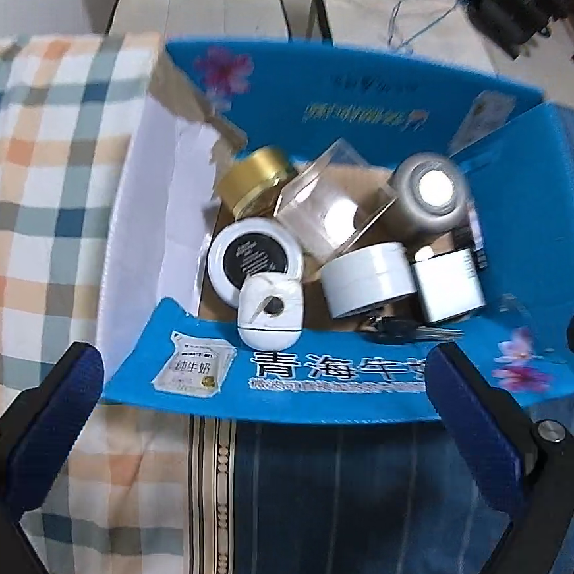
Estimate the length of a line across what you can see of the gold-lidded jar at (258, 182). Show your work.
True size ≈ 5.9 cm
Endpoints: (226, 205), (289, 161)
Apparent size = √((289 - 226)² + (205 - 161)²) = 77 px
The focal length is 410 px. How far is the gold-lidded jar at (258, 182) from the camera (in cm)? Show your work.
Distance = focal length · true size / apparent size = 410 · 5.9 / 77 = 31.4 cm
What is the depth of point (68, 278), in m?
0.327
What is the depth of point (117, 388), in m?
0.206
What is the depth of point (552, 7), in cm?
113.8
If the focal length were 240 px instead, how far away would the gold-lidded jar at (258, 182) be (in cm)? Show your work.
Distance = focal length · true size / apparent size = 240 · 5.9 / 77 = 18.4 cm
